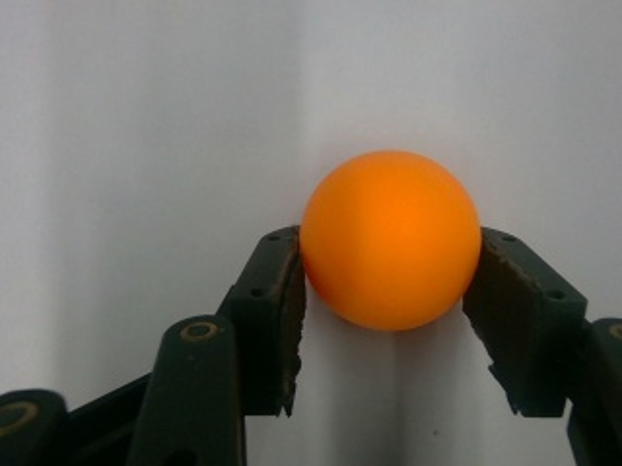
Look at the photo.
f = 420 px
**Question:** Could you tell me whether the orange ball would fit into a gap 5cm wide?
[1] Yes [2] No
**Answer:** [1] Yes

